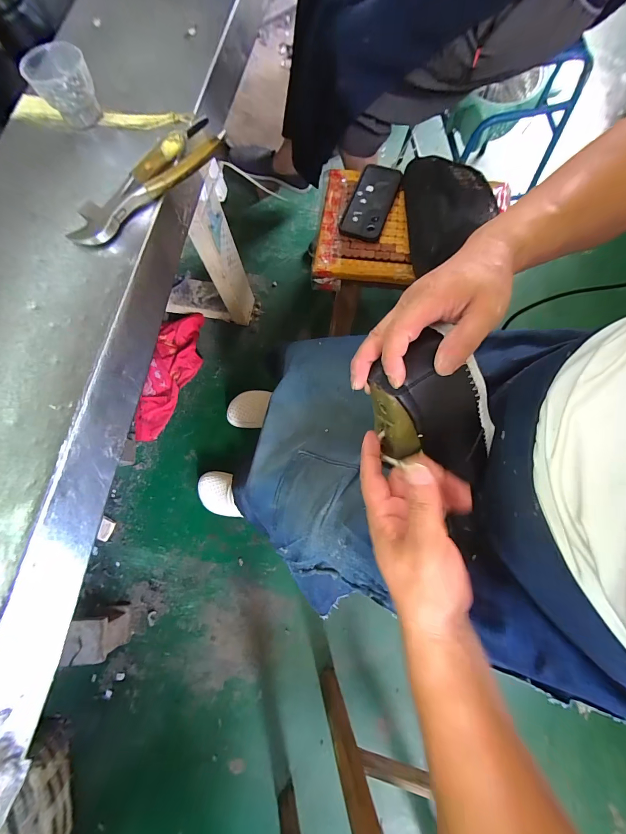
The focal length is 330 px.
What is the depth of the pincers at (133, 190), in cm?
35.2
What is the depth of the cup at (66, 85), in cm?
37.2
